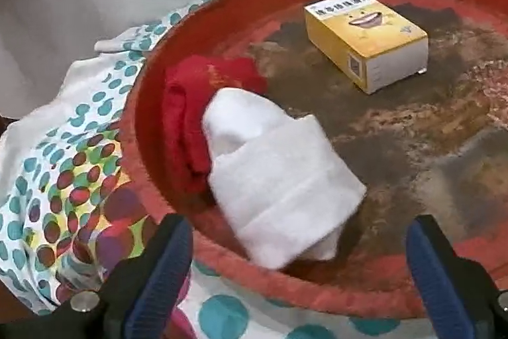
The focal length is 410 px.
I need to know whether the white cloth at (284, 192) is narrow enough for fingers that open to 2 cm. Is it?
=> No
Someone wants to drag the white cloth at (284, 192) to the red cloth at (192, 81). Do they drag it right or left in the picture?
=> left
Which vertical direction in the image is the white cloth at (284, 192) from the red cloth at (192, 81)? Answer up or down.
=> down
